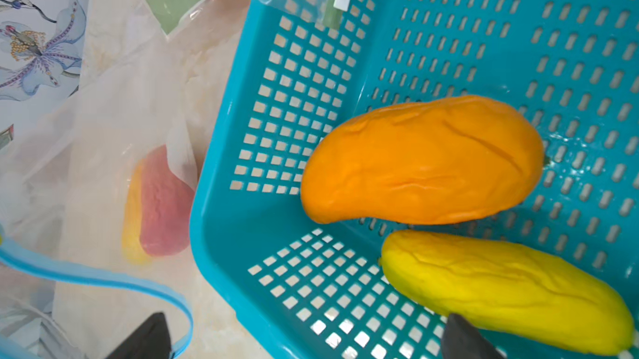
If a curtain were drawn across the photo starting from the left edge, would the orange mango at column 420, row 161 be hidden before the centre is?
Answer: no
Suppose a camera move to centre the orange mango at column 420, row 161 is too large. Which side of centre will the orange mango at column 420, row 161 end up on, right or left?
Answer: left
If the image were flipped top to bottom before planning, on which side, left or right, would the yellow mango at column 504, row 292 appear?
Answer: right
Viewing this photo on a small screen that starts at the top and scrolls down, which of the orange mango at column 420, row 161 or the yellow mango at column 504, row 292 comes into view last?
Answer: the yellow mango
